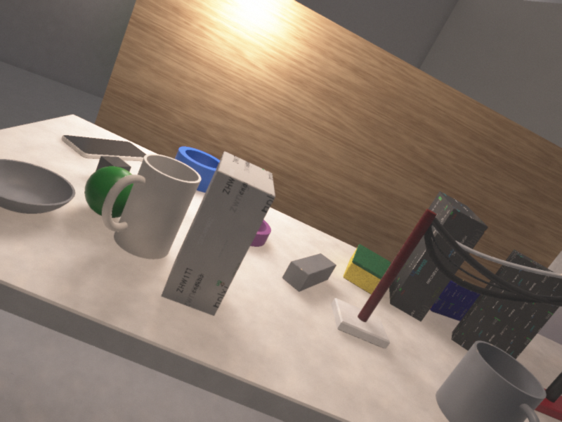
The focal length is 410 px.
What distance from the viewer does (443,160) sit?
3.304 feet

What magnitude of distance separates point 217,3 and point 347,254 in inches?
24.13

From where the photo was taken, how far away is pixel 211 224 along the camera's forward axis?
1.364 ft

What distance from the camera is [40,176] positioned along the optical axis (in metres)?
0.511

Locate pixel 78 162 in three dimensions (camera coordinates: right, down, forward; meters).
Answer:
(-0.317, -0.075, 0.641)

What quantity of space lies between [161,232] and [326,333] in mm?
247

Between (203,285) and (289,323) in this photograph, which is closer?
(203,285)

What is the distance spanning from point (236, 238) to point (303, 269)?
201 millimetres

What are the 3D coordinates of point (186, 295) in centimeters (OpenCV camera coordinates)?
(-10.2, 9.2, 44.4)

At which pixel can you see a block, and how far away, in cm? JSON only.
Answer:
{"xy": [308, 271], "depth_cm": 60.0}

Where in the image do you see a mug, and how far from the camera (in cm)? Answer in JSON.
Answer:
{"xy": [152, 206], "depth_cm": 46.8}

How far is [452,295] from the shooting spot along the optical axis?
0.773 metres

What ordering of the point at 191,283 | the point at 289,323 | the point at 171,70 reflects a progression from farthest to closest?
the point at 171,70
the point at 289,323
the point at 191,283

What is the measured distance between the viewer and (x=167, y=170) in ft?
1.710

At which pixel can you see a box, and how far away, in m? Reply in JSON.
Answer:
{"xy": [220, 234], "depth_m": 0.420}

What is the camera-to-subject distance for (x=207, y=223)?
16.34 inches

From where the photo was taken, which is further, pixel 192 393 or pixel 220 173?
pixel 192 393

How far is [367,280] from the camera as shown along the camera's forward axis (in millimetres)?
713

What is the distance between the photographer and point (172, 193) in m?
0.466

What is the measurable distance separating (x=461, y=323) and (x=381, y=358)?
24.3 centimetres
